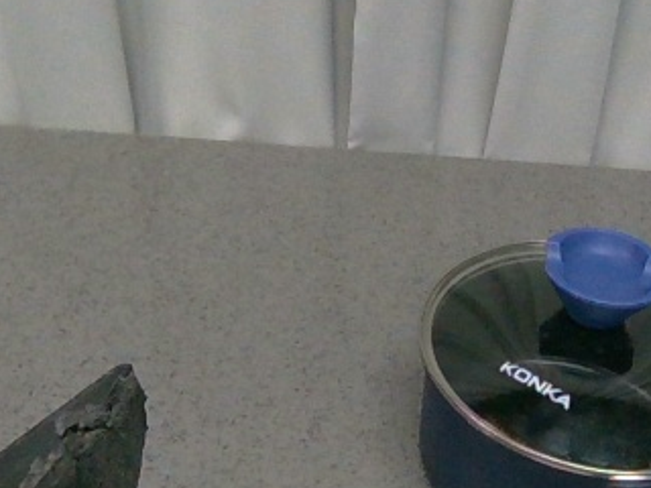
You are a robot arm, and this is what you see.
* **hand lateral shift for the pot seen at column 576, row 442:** right by 6.3 cm
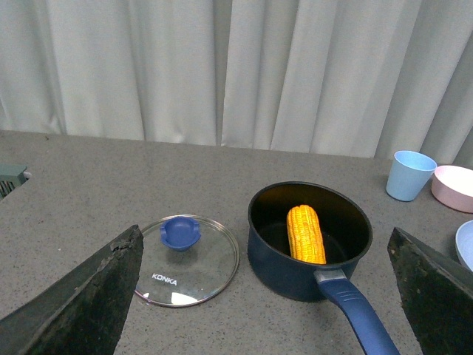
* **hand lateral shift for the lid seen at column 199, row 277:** left by 6.0 cm
